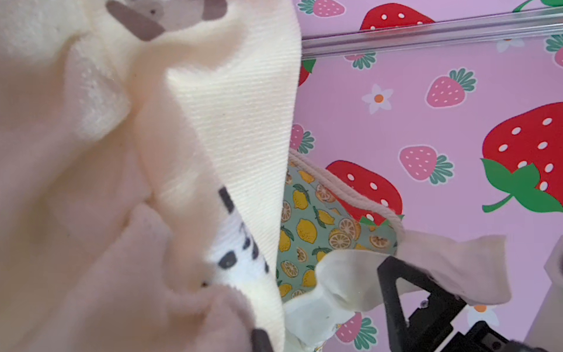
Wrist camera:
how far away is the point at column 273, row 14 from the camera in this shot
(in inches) About 5.2in.
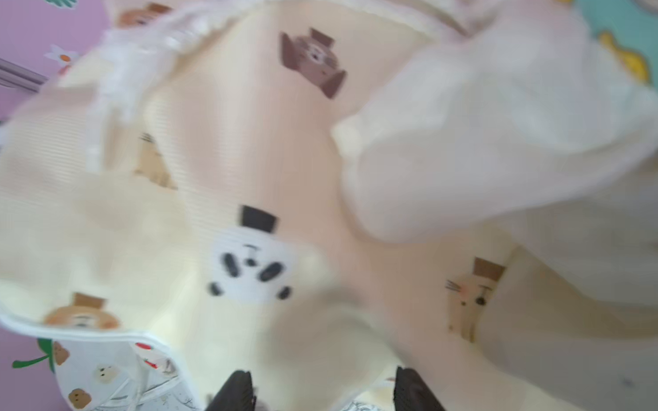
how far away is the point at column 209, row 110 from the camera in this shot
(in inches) About 4.4in.
